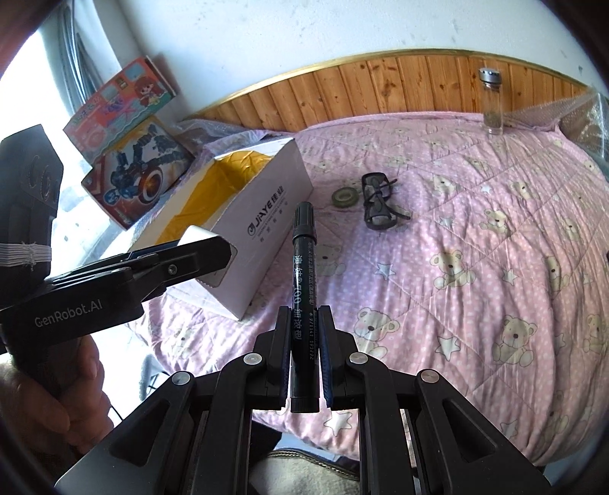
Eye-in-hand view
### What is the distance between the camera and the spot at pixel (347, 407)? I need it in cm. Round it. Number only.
7

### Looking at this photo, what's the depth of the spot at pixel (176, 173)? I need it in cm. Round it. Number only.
87

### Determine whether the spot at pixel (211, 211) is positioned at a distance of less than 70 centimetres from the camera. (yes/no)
yes

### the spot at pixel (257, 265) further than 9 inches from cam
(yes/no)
yes

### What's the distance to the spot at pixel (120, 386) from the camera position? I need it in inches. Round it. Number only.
27

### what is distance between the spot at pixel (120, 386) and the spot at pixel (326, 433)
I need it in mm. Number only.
1084

